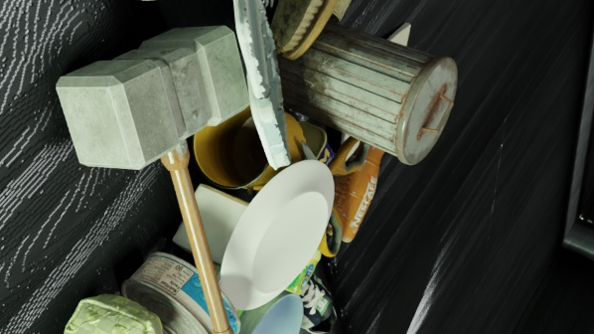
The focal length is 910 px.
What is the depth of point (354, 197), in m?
1.182
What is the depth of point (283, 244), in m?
1.005
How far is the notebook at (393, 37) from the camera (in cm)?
132.5
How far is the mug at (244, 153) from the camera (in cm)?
101.3
